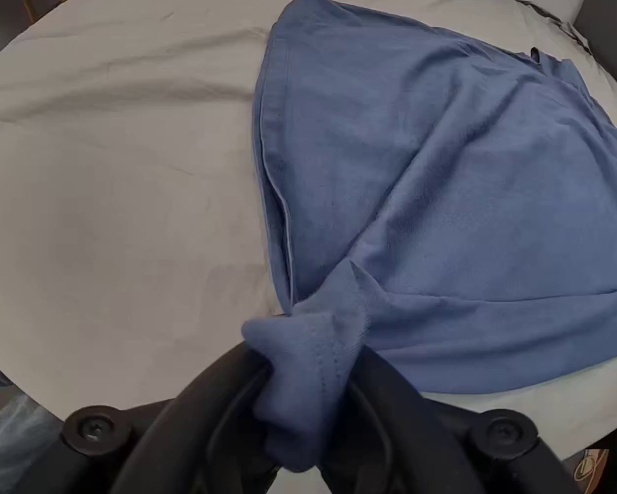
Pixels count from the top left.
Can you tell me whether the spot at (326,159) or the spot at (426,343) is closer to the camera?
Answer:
the spot at (426,343)
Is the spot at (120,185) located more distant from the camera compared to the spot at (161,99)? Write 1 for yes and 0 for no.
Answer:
0
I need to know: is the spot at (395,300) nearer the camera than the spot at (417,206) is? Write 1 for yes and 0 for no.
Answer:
1
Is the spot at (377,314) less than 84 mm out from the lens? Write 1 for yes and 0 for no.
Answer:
0
